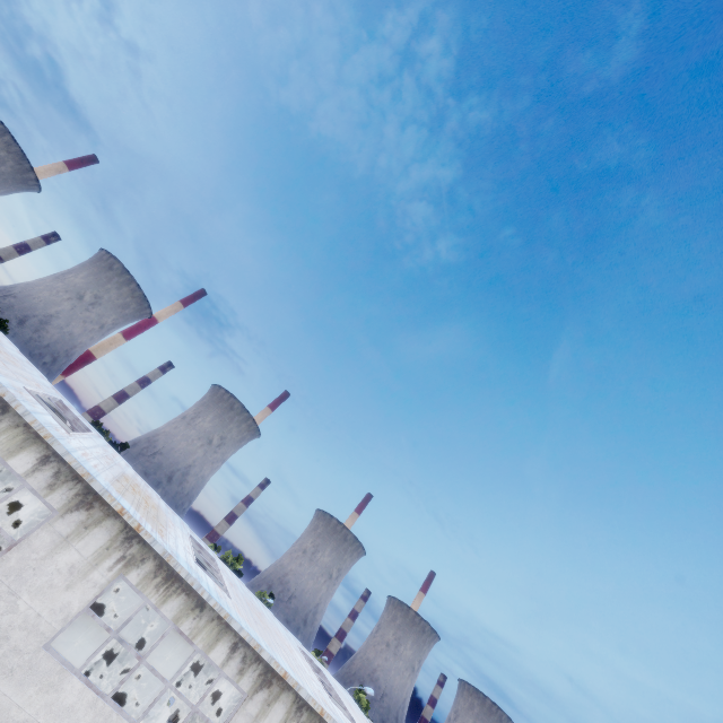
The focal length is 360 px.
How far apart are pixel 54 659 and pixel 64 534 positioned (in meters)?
2.96

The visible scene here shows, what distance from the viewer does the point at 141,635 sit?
887 inches

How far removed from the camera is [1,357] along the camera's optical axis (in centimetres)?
1218

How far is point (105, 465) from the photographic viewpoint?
12734 mm

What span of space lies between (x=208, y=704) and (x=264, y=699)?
1812 centimetres

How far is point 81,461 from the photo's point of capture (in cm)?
1042

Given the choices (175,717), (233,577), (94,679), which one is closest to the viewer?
(233,577)

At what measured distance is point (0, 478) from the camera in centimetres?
2088

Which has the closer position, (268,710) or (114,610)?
(268,710)

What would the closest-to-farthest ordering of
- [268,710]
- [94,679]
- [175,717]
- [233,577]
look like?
[268,710]
[233,577]
[94,679]
[175,717]

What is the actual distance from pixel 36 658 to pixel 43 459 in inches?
192

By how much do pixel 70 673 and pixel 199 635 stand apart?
308 cm

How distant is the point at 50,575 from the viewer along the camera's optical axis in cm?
955

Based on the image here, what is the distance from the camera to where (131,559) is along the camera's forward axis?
34.6 ft

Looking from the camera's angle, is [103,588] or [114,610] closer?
[103,588]

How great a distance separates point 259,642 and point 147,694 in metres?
18.3

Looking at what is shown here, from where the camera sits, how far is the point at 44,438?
9.82m

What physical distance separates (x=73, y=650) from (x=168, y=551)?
18.4 m

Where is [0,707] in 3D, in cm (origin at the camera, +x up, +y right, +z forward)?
(-822, -857, 859)

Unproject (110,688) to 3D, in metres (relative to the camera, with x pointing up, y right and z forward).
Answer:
(-19.25, -14.80, 21.28)

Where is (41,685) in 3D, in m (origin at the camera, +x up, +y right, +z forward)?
(-8.08, -7.99, 9.02)

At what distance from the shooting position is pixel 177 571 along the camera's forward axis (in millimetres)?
10734

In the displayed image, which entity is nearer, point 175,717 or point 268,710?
point 268,710
